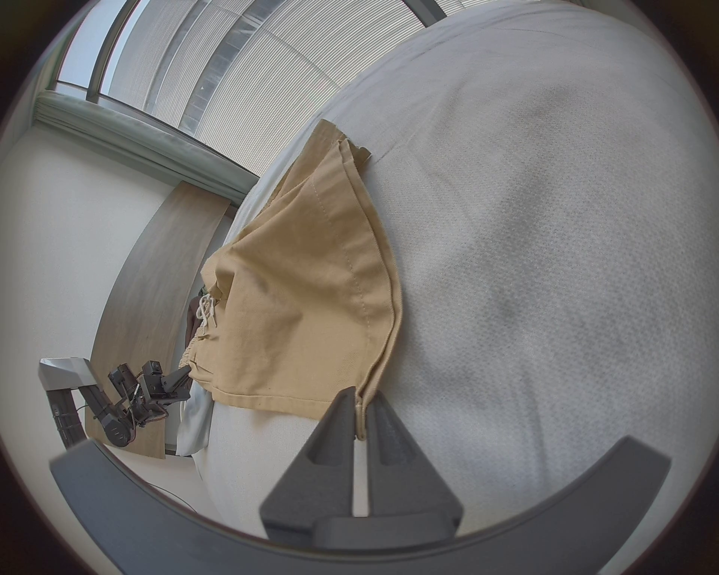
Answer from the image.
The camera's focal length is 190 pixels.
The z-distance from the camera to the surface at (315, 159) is 20.2 cm.
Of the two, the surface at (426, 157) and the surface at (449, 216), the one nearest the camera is the surface at (449, 216).
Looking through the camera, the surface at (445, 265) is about 7.6 cm away.
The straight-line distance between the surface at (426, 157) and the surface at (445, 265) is 7.4 cm.
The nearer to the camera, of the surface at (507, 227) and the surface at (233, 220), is the surface at (507, 227).
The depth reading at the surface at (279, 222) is 11.6 cm.
